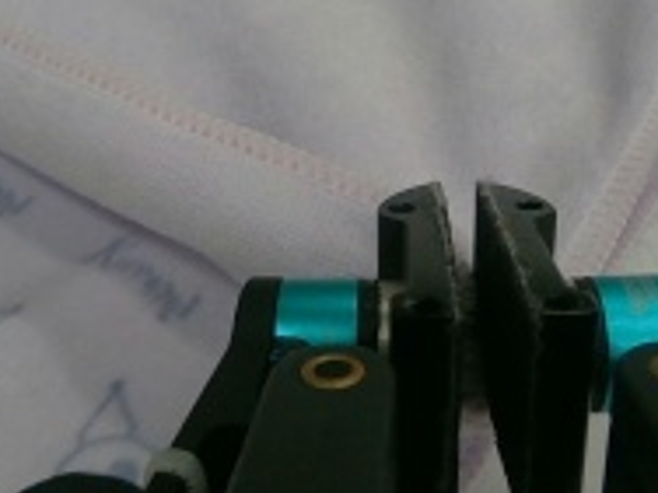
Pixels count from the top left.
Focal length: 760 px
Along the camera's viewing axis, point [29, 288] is 16 cm out.
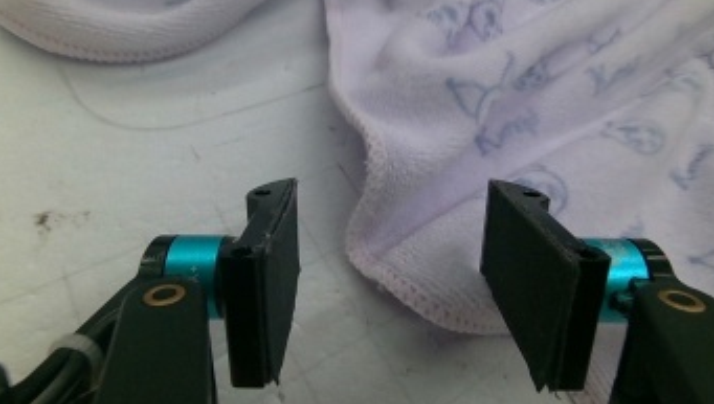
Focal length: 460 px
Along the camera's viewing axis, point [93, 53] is 14 cm out.
